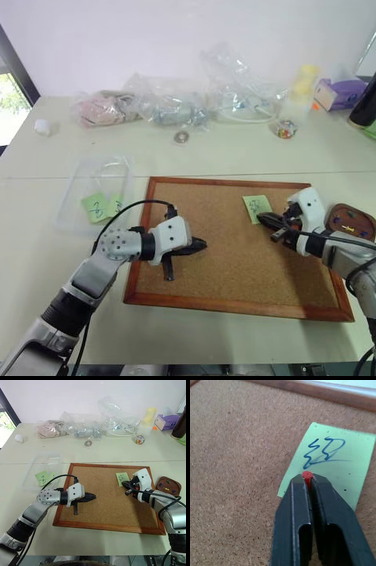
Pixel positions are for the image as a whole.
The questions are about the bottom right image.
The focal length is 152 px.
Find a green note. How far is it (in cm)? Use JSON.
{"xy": [336, 463], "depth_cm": 11.3}
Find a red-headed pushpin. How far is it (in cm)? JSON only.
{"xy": [306, 475], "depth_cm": 9.8}
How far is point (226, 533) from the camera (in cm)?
10.3
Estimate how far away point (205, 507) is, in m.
0.117
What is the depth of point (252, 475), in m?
0.124
